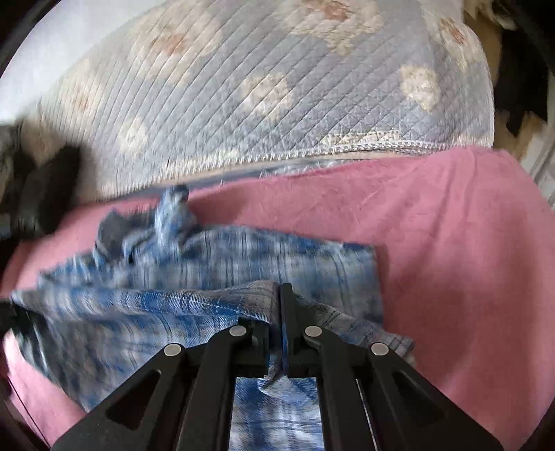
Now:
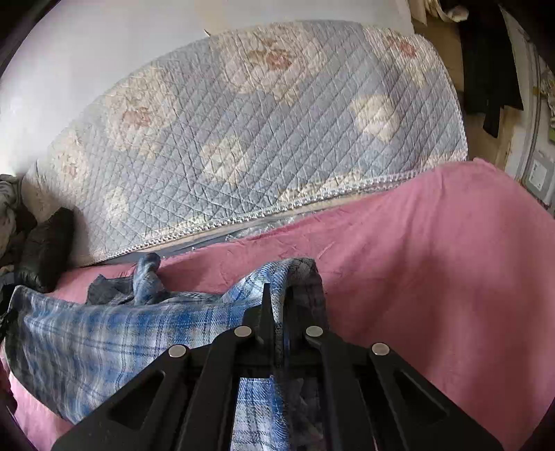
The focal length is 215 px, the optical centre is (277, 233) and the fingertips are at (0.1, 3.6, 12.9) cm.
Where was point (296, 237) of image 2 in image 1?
[336, 181]
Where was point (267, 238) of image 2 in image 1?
[306, 178]
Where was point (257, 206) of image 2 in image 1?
[297, 145]
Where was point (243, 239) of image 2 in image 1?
[280, 177]
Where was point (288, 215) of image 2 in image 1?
[328, 159]
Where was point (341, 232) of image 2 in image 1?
[381, 183]
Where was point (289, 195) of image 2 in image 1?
[330, 140]
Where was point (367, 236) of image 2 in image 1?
[408, 191]
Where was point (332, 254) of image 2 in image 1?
[377, 201]
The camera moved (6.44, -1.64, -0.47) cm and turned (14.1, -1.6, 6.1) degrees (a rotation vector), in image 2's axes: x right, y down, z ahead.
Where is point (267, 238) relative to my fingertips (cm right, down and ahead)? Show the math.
Match in image 1: (306, 178)
Lens distortion: small
With the camera's turn undone = (306, 178) rotated by (-14.1, 1.6, -6.1) degrees = (308, 229)
Parallax in x = 308 - 267 = 41 px
Pixels from centre = 308 - 277 = 31 px
Depth = (focal length × move right - pixels from centre × move ahead) / parallax = (215 × 6.44 - 31 × (-0.47)) / 41 = (1384.6 - (-14.57)) / 41 = 1399.17 / 41 = 34.1 cm
Right of the camera = (x - centre x) × depth / focal length = (267 - 277) × 34.1 / 215 = -1.6 cm
Down from the camera = (y - centre y) × depth / focal length = (238 - 233) × 34.1 / 215 = 0.8 cm
Offset = (right, down, depth) - fingertips = (-1.6, 0.8, 34.1) - (0.1, 3.6, 12.9) = (-1.7, -2.8, 21.2) cm
Is that point where the fingertips would close? no
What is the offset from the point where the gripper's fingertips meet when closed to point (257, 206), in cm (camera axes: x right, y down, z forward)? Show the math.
Match in image 1: (297, 145)
Lens distortion: small
With the camera's turn undone = (297, 145) rotated by (-14.1, 1.6, -6.1) degrees = (295, 200)
Parallax in x = 295 - 257 = 38 px
Pixels from centre = 295 - 277 = 18 px
Depth = (focal length × move right - pixels from centre × move ahead) / parallax = (215 × 6.44 - 18 × (-0.47)) / 38 = (1384.6 - (-8.46)) / 38 = 1393.06 / 38 = 36.7 cm
Right of the camera = (x - centre x) × depth / focal length = (257 - 277) × 36.7 / 215 = -3.4 cm
Down from the camera = (y - centre y) × depth / focal length = (206 - 233) × 36.7 / 215 = -4.6 cm
Offset = (right, down, depth) - fingertips = (-3.4, -4.6, 36.7) - (0.1, 3.6, 12.9) = (-3.5, -8.2, 23.8) cm
Is that point where the fingertips would close? no
